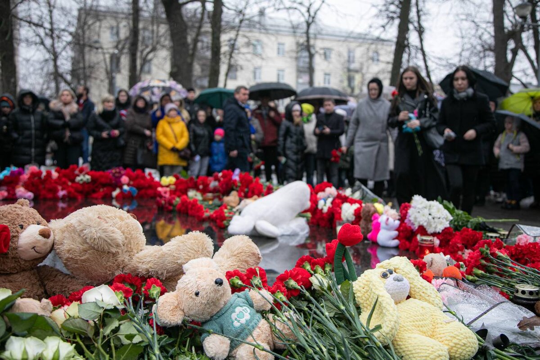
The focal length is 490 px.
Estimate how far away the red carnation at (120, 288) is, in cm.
192.9
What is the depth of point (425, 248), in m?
4.11
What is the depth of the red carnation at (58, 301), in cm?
188.6
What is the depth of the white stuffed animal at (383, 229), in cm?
450.0
